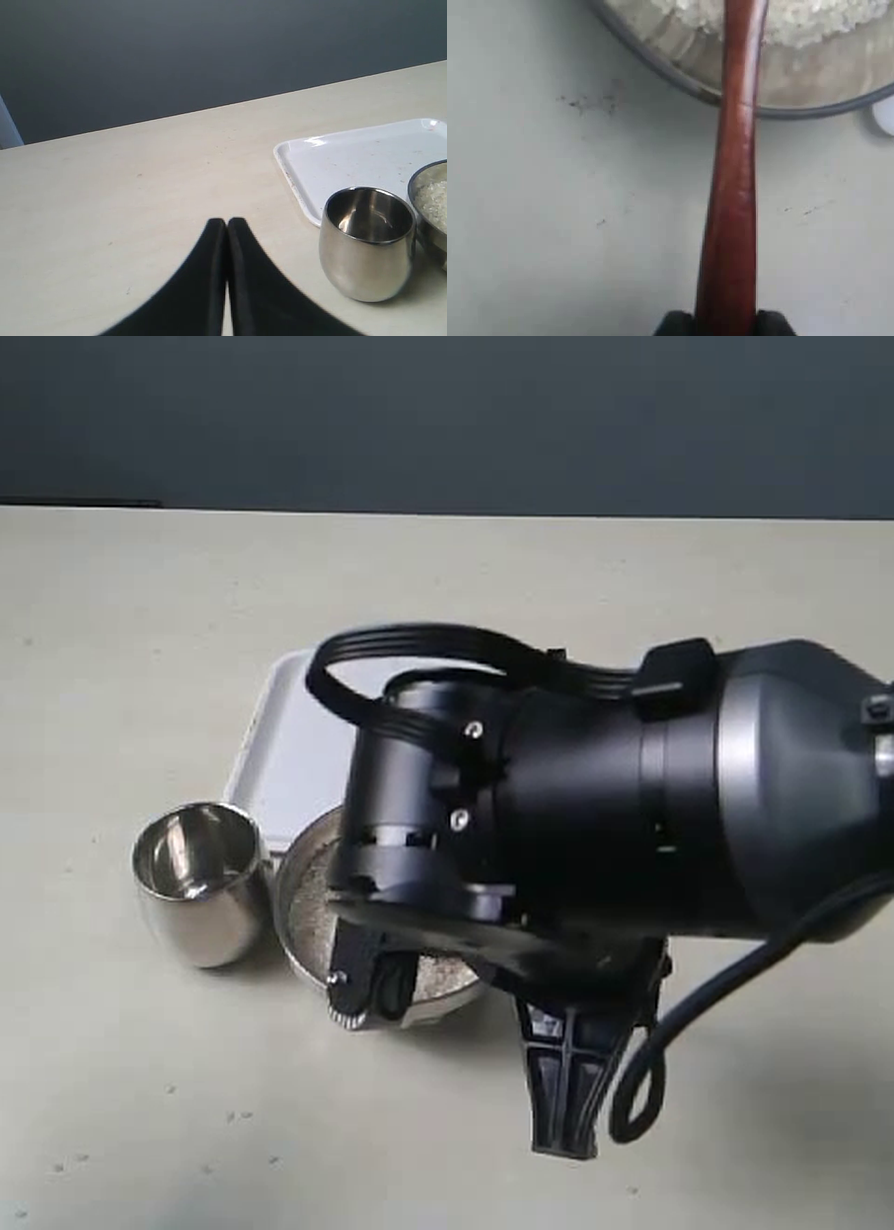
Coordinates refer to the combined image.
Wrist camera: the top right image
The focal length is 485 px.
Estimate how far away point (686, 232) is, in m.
0.220
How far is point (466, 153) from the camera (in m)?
0.159
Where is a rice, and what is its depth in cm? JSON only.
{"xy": [818, 15], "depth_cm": 13.8}
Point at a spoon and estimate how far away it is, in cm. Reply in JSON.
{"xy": [731, 208], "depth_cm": 10.4}
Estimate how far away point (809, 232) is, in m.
0.256
